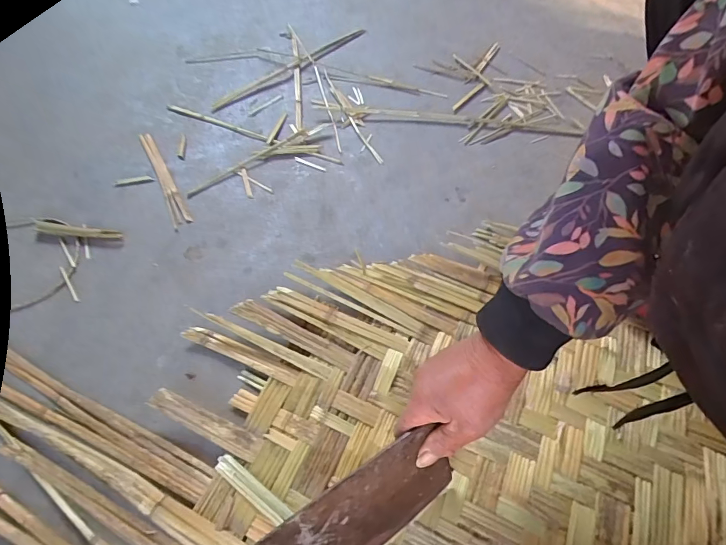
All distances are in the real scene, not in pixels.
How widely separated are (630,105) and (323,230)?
421 millimetres

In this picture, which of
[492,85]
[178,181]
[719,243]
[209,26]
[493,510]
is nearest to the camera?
[719,243]

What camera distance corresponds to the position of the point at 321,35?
94.3cm

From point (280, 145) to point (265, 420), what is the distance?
0.464 meters

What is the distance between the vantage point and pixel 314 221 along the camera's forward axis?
0.623 m

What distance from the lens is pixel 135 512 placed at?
37.9cm

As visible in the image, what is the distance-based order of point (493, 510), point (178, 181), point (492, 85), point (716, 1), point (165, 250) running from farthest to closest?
point (492, 85) → point (178, 181) → point (165, 250) → point (493, 510) → point (716, 1)

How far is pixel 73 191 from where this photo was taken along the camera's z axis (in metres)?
0.661

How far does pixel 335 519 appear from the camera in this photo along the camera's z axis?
329 mm

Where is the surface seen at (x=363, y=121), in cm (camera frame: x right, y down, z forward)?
(0.0, -27.4, 76.1)

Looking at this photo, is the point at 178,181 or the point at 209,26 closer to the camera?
the point at 178,181

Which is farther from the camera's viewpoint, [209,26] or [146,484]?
[209,26]

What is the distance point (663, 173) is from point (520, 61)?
0.704 metres

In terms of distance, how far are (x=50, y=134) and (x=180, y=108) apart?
21.9 centimetres

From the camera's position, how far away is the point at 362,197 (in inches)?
25.26

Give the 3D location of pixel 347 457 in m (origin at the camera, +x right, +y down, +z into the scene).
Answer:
(-0.016, 0.186, 0.421)

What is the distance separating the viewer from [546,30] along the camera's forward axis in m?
0.913

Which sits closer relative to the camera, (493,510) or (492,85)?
(493,510)

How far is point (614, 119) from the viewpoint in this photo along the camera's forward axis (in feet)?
0.856

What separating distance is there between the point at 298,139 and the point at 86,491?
0.571 m

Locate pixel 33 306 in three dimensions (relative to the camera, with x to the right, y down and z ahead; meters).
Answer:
(-0.420, 0.043, 0.534)

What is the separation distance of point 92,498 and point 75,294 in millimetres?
276

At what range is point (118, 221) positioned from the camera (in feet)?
2.051
